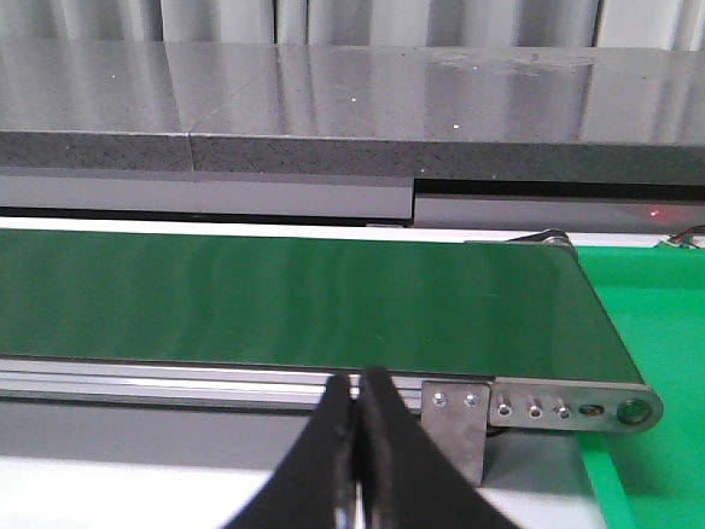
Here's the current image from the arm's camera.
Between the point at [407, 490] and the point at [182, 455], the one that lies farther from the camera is the point at [182, 455].
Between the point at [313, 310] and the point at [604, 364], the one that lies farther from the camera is the point at [313, 310].
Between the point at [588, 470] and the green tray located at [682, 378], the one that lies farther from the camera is the green tray located at [682, 378].
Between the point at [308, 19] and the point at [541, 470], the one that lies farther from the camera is the point at [308, 19].
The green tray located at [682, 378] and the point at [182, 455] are 30.2 cm apart.
